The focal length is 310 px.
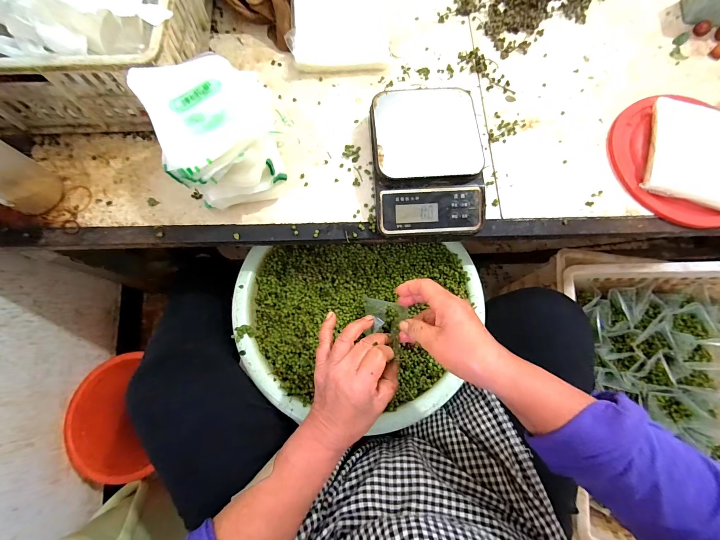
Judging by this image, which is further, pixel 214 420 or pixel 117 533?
pixel 117 533

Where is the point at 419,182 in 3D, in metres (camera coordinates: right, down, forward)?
(0.083, -0.122, 0.426)

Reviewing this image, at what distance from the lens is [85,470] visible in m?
0.645

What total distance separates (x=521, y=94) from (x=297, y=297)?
506 millimetres

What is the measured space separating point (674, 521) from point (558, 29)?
2.344 ft

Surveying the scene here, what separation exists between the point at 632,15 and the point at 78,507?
145.3 cm

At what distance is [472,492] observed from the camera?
1.223ft

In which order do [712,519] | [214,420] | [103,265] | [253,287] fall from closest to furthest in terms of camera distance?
[712,519] < [214,420] < [253,287] < [103,265]

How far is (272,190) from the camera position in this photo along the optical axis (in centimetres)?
46.0

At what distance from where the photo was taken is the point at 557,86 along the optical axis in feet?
1.713

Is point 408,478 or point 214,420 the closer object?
point 408,478

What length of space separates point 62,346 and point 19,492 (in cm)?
24.9

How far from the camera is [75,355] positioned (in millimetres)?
648

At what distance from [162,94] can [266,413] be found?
0.448 m

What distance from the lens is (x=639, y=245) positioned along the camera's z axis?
3.119 ft

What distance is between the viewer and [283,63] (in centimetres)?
52.6

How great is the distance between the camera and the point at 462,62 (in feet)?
1.748

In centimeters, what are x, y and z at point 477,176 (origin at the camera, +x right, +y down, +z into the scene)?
(16.4, -13.1, 43.1)

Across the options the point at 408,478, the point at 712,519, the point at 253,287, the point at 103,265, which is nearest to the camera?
the point at 712,519

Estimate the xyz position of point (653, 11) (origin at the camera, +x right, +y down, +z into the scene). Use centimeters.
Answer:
(55.2, -48.7, 57.9)

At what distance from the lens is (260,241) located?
1.440 ft

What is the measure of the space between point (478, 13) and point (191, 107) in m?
0.537

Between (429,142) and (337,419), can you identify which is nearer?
(337,419)
